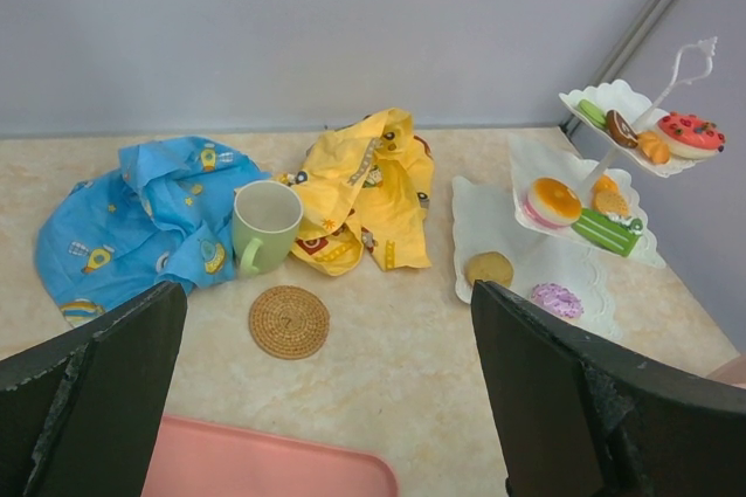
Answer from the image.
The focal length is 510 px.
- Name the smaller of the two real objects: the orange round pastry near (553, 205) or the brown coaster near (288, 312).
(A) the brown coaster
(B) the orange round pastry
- (B)
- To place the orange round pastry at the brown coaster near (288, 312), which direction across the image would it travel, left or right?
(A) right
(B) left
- (B)
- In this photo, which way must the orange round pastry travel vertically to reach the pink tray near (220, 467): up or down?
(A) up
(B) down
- (B)
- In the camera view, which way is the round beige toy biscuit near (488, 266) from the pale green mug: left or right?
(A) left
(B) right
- (B)
